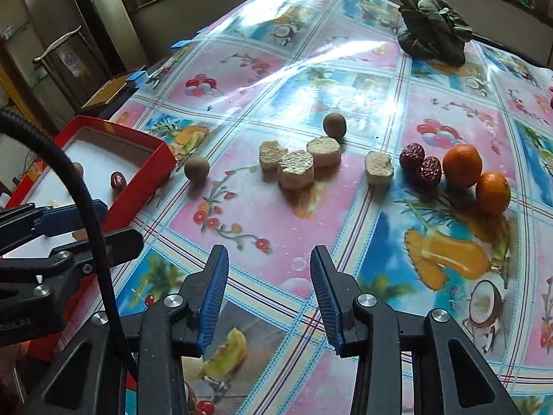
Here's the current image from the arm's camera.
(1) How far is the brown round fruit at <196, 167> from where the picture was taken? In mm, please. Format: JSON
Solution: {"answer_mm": 210}
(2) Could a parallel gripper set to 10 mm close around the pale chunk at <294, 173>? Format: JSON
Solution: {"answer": false}
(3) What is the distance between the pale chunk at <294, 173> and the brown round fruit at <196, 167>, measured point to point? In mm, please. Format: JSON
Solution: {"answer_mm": 85}
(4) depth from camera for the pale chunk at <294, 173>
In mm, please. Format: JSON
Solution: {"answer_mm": 181}
